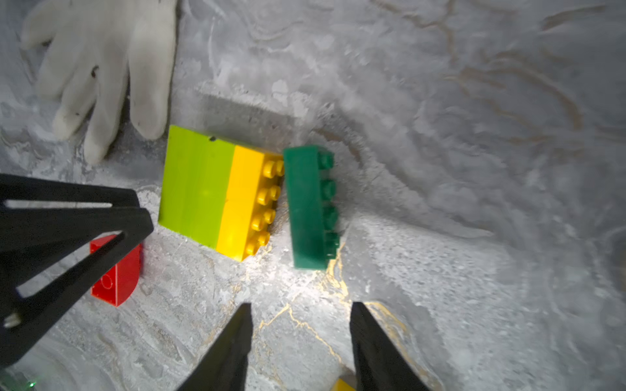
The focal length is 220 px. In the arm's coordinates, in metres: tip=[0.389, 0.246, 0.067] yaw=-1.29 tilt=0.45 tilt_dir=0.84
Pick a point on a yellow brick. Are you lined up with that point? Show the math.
Yellow brick: at (253, 190)
Going straight down, the gripper lands at: (325, 262)
Gap right in the image ≈ -0.037 m
Gap up in the image ≈ 0.048 m
Image right, in the arm's axes = (cos(yaw), sin(yaw)) = (cos(-1.29), sin(-1.29)) = (0.277, -0.961)
Image up, in the arm's axes = (-sin(yaw), cos(yaw)) = (0.961, 0.277)
Move = gap right · image right + gap up · image up = -0.037 · (0.277, -0.961) + 0.048 · (0.961, 0.277) = (0.036, 0.049) m
New position = tip + move = (0.389, 0.246) + (0.036, 0.049) = (0.425, 0.295) m
Distance to move = √(0.036² + 0.049²) = 0.061 m
Lined up (within 0.02 m)? 0.061 ≥ 0.02, so no
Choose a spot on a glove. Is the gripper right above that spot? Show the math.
Glove: at (111, 37)
Going straight down, the gripper lands at: (325, 262)
Gap right in the image ≈ -0.166 m
Gap up in the image ≈ 0.154 m
Image right, in the arm's axes = (cos(yaw), sin(yaw)) = (cos(-1.29), sin(-1.29)) = (0.277, -0.961)
Image up, in the arm's axes = (-sin(yaw), cos(yaw)) = (0.961, 0.277)
Move = gap right · image right + gap up · image up = -0.166 · (0.277, -0.961) + 0.154 · (0.961, 0.277) = (0.102, 0.202) m
New position = tip + move = (0.389, 0.246) + (0.102, 0.202) = (0.491, 0.448) m
Distance to move = √(0.102² + 0.202²) = 0.226 m
Lined up (within 0.02 m)? 0.226 ≥ 0.02, so no
